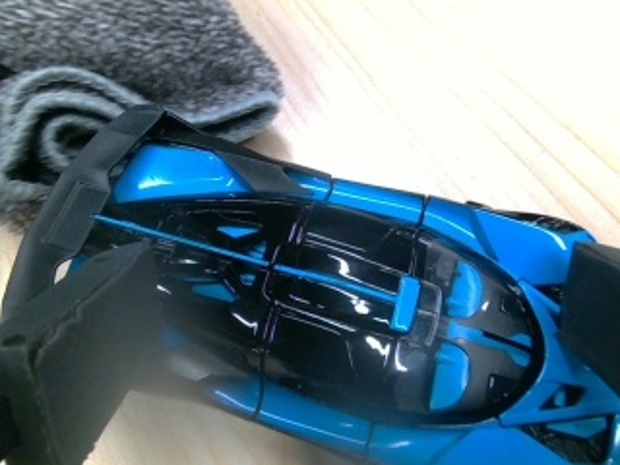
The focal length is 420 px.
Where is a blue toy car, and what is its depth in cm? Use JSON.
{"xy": [359, 297], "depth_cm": 7.9}
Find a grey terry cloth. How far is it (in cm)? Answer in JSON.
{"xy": [103, 55], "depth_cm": 11.5}
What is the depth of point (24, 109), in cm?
10.6
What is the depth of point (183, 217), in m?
0.092
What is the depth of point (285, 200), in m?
0.092
